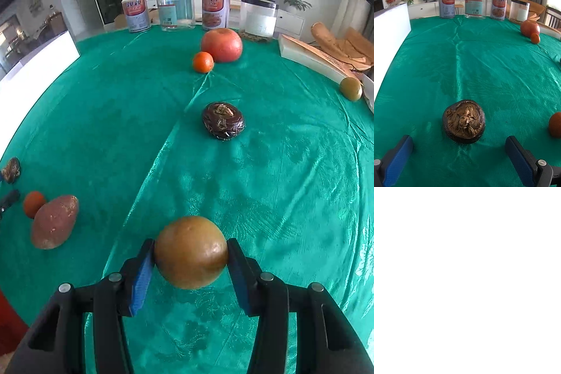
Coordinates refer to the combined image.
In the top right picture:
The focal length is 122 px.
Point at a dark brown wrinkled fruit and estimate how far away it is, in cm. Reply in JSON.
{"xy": [464, 124], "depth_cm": 10.2}
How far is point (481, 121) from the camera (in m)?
0.11
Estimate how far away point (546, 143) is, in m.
0.11
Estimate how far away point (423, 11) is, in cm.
198.3
